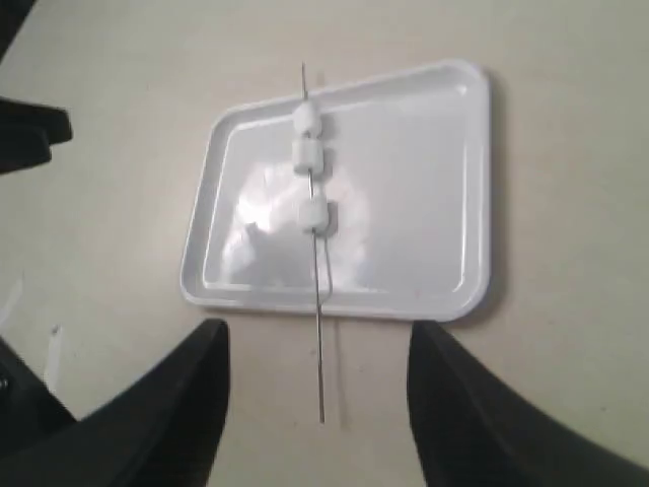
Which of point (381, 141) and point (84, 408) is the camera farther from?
point (84, 408)
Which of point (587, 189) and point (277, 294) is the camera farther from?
point (277, 294)
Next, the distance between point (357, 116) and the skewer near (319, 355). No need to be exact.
approx. 19cm
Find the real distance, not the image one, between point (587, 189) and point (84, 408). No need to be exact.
approx. 44cm
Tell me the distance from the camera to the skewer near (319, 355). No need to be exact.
approx. 35cm
